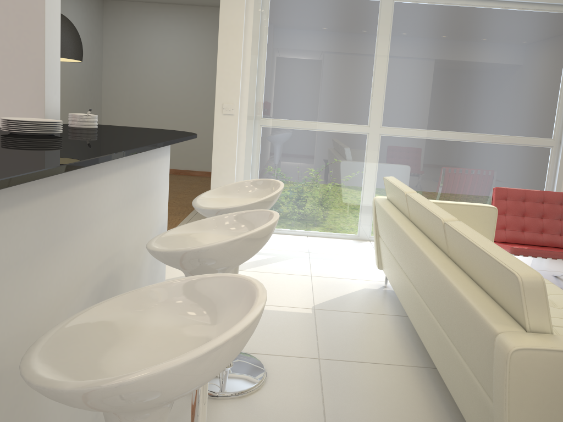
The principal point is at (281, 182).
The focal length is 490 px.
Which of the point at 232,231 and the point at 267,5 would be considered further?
the point at 267,5

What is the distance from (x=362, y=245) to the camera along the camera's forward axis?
5.21 m

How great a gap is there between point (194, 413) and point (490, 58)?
4738 millimetres

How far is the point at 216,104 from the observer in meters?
5.13

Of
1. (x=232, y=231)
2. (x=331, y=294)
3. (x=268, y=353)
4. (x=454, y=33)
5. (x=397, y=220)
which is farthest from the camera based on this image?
(x=454, y=33)

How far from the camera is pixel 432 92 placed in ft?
17.1

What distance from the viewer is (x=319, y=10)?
511cm

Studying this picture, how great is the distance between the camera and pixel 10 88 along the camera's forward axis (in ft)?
7.88

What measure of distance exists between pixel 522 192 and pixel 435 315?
2.67m

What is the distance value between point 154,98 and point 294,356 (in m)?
7.49

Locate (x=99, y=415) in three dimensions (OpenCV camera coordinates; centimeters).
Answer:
(-64, 83, 172)

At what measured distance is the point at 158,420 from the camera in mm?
920

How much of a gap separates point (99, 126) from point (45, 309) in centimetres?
154

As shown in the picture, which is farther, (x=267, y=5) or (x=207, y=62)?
(x=207, y=62)

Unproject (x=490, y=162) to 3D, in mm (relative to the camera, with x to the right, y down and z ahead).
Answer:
(2274, -216, 5290)

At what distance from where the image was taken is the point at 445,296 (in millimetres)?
2063

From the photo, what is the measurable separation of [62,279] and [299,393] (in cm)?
146

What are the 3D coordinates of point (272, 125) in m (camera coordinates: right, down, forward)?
(-0.10, -0.62, 5.29)

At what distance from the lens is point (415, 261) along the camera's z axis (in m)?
2.56

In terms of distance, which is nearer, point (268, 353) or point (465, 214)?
point (268, 353)

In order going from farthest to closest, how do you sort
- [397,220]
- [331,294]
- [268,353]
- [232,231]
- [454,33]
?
1. [454,33]
2. [331,294]
3. [397,220]
4. [268,353]
5. [232,231]

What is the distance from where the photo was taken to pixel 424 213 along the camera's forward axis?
8.57ft

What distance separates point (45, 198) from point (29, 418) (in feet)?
1.83
